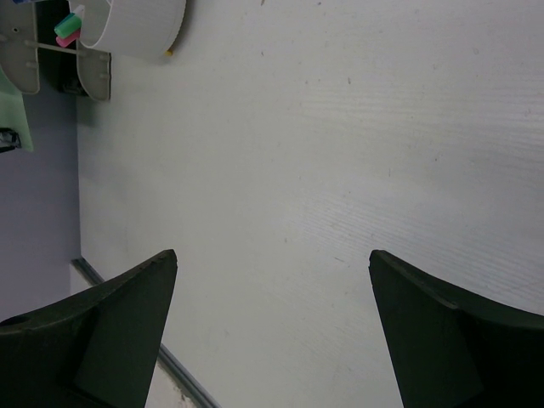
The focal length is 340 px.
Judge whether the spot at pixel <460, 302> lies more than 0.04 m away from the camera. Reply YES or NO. YES
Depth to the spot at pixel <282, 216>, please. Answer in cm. Approximately 32.9 cm
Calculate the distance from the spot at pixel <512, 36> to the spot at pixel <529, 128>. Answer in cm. Approximately 5.4 cm
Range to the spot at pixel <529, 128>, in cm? Approximately 18.9 cm
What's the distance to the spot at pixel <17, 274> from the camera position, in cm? Approximately 75.5 cm
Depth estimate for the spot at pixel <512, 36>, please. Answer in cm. Approximately 19.0 cm
